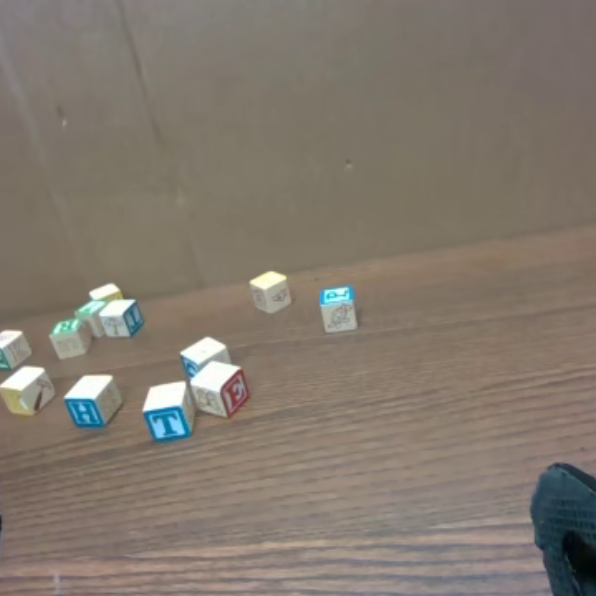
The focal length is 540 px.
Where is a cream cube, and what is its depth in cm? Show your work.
Pixel: (270, 290)
Endpoints: (264, 273), (277, 310)
Span in pixels = √((277 - 264)² + (310 - 273)²) = 39 px
Real span ≈ 4.1 cm
Depth = focal length × real span / span in pixels = 540 × 4.1 / 39 = 56.8 cm
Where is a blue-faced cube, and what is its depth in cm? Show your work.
Pixel: (93, 398)
Endpoints: (69, 413), (118, 389)
Span in pixels = √((118 - 69)² + (413 - 389)²) = 55 px
Real span ≈ 4.2 cm
Depth = focal length × real span / span in pixels = 540 × 4.2 / 55 = 41.2 cm
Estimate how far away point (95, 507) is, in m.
0.359
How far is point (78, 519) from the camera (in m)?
0.353
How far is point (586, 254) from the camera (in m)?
0.531
